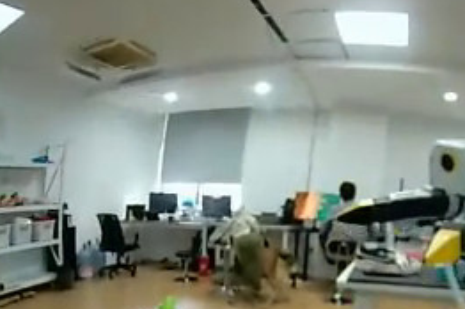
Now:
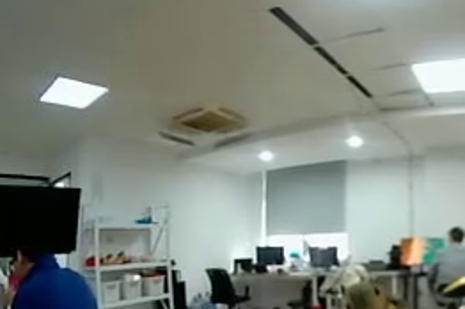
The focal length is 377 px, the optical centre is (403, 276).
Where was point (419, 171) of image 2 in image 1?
[324, 125]
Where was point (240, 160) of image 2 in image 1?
[144, 100]
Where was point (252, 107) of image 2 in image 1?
[165, 43]
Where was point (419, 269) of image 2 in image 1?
[312, 224]
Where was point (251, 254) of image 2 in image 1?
[143, 200]
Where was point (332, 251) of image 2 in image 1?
[226, 201]
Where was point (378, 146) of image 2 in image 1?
[286, 95]
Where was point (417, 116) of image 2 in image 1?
[330, 67]
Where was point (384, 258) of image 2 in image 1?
[277, 211]
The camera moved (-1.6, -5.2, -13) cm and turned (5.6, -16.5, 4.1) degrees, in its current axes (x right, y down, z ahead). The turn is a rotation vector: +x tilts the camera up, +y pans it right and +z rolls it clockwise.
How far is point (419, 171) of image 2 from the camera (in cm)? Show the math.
Same point in image 1: (324, 125)
Lens distortion: too large to triangulate
Depth ≈ 519.2 cm
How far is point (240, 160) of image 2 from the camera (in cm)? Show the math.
Same point in image 1: (144, 100)
Lens distortion: too large to triangulate
Depth ≈ 502.5 cm
